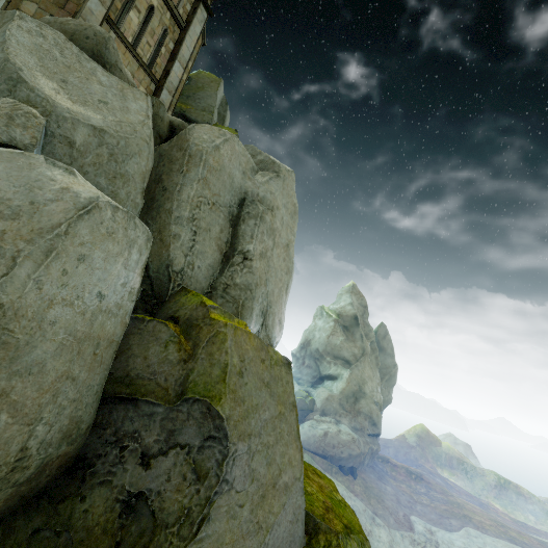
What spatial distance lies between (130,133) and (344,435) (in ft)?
153

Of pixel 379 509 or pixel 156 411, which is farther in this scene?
pixel 379 509

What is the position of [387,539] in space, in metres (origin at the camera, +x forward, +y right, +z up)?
(37.14, 12.24, -28.62)

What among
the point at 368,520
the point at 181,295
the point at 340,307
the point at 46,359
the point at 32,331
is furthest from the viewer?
the point at 340,307

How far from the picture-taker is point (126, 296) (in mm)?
6669

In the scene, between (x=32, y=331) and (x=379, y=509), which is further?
(x=379, y=509)

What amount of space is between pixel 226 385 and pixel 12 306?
4512 millimetres

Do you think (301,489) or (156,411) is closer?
(156,411)

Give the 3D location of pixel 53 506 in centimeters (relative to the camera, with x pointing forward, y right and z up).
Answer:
(613, -400, -421)

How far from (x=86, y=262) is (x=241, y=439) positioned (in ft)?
16.0

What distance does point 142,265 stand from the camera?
22.9 feet

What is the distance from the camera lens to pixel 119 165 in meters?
8.69

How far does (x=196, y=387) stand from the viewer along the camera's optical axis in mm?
7351

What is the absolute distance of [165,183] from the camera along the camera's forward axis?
35.7ft

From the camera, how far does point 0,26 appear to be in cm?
770

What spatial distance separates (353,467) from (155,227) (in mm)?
44951

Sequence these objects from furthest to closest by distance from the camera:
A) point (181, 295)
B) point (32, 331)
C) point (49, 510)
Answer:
point (181, 295) > point (49, 510) > point (32, 331)

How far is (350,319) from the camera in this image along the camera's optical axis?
59784 mm

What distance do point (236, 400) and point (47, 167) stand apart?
595 cm

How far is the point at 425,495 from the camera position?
158 ft

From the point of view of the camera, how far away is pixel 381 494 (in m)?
42.7

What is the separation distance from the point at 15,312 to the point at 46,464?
3.08m

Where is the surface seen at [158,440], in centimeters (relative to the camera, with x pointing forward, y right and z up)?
(699, -239, -343)
